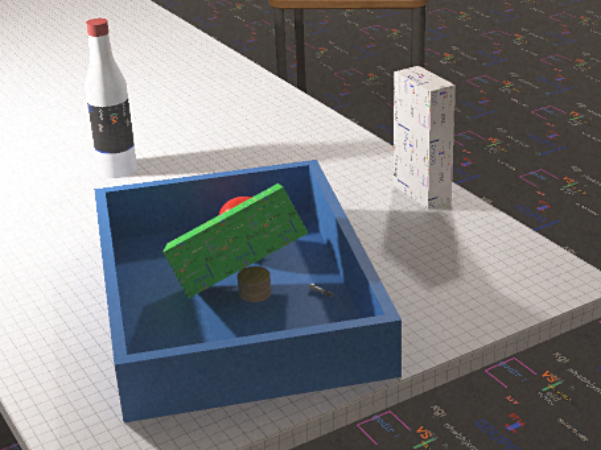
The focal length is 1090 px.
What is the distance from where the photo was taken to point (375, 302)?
3.902 ft

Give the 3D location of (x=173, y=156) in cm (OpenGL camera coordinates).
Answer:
(-19.5, 10.6, -168.8)

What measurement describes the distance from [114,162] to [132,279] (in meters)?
0.300

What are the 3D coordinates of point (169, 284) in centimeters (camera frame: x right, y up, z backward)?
(-16.3, -7.4, -135.8)

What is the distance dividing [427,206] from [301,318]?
313 millimetres

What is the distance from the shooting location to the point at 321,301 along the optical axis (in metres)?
1.311

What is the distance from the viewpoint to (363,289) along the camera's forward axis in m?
1.240

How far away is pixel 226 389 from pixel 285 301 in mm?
202

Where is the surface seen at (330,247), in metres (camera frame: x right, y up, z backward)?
(0.039, -0.029, -1.399)

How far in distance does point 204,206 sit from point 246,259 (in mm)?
232

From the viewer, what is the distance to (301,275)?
136.5cm

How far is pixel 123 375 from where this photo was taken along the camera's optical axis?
1.102 m

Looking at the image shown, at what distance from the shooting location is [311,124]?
1770 mm

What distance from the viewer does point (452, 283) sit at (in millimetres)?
1340

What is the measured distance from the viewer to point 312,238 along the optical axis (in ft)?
4.738

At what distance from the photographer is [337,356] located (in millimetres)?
1148
